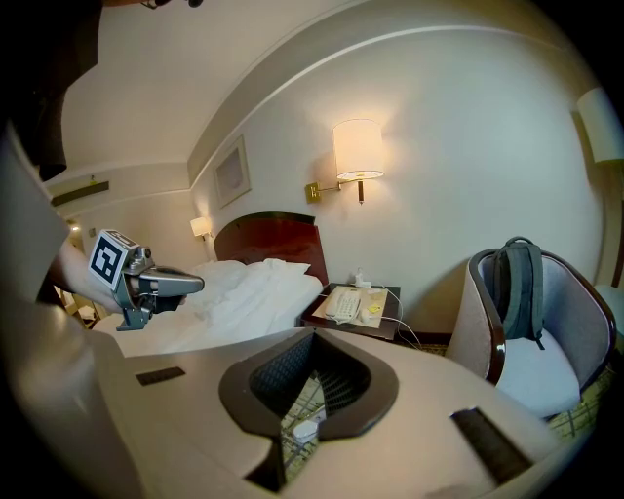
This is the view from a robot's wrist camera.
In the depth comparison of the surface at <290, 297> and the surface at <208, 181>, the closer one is the surface at <290, 297>.
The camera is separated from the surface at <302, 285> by 40.4in.
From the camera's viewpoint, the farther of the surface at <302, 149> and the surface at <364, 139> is the surface at <302, 149>.
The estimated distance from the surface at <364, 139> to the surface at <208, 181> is 90.5in.
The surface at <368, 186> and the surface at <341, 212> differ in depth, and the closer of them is the surface at <368, 186>.
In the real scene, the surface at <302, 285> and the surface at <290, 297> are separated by 6.6in, point to point.
